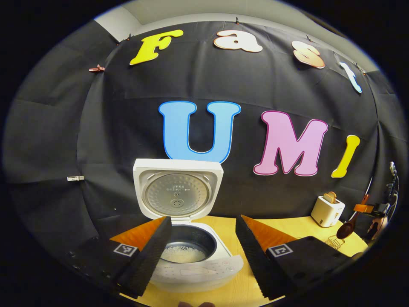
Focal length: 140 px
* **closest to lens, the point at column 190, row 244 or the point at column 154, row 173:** The point at column 154, row 173
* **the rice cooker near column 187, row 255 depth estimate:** 345 millimeters
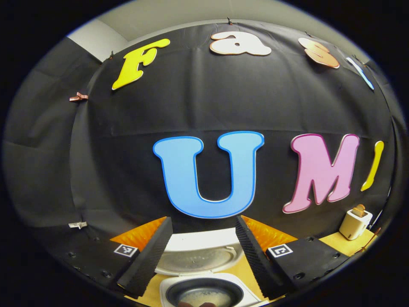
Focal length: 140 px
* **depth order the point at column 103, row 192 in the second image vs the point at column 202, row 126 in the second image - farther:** The point at column 103, row 192 in the second image
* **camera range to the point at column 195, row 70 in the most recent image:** 401 millimeters
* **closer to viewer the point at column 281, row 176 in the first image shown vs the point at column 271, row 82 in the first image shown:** The point at column 271, row 82 in the first image shown
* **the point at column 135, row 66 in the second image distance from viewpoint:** 445 millimeters
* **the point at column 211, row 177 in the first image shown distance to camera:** 367 millimeters
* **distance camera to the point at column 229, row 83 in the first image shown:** 493 millimeters
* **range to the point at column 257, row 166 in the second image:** 375 millimeters
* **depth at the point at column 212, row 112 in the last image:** 390 millimeters
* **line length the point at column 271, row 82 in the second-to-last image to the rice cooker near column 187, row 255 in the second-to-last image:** 835 millimeters
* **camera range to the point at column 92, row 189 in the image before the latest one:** 537 millimeters
